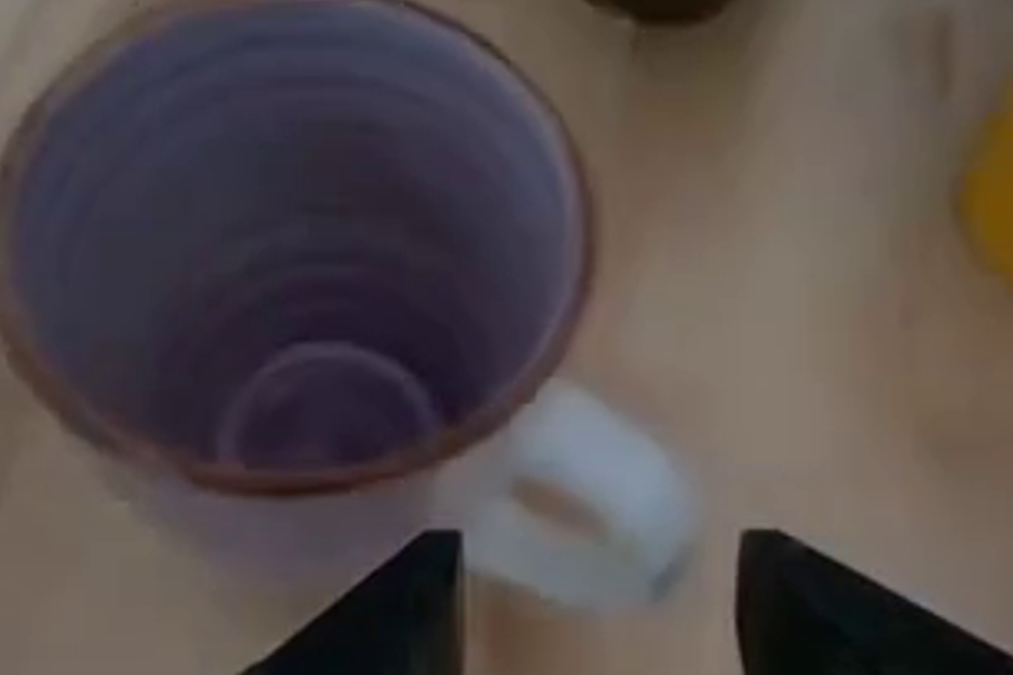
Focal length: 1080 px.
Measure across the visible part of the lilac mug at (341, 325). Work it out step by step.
True size ~ 7.7 cm
Opposite edges: (63, 419), (594, 241)
Size in the image = sqrt((594 - 63)**2 + (419 - 241)**2) = 560 px
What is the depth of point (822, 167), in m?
0.299
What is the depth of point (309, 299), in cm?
23.1
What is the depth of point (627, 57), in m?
0.307
